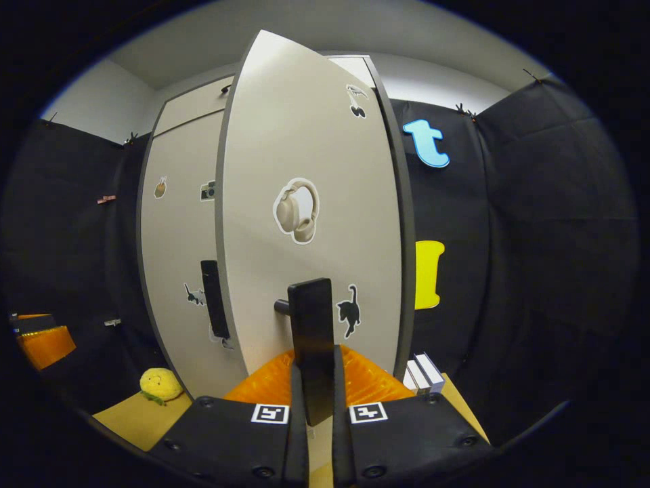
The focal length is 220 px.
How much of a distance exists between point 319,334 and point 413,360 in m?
0.58

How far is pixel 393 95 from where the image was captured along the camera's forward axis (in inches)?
33.00

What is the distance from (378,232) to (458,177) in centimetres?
85.6

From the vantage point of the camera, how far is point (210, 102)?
330 millimetres

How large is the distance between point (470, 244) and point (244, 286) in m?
1.01

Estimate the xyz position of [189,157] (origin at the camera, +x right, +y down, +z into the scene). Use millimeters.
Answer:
(-258, -191, 327)

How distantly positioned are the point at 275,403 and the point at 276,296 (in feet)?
0.28

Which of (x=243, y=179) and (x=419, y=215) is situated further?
(x=419, y=215)

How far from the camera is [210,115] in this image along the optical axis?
0.33 m

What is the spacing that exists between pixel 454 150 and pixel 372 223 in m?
0.94

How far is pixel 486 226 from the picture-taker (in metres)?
0.83

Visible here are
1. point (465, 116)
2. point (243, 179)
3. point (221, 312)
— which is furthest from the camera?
point (465, 116)

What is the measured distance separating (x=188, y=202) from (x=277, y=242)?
11.30 inches

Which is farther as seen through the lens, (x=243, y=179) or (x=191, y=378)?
(x=191, y=378)

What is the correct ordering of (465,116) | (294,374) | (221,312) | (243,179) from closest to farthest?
1. (294,374)
2. (243,179)
3. (221,312)
4. (465,116)

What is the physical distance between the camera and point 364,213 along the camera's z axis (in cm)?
23.2

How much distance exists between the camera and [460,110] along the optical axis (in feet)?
2.65

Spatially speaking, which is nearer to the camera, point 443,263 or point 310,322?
point 310,322

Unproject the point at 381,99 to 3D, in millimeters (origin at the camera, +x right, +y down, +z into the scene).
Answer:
(102, -288, 294)

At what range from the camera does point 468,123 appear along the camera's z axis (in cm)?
80.7

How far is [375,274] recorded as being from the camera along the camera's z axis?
243 mm

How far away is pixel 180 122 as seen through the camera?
1.098 feet

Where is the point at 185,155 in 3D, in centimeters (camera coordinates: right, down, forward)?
(-27.1, -20.0, 32.7)
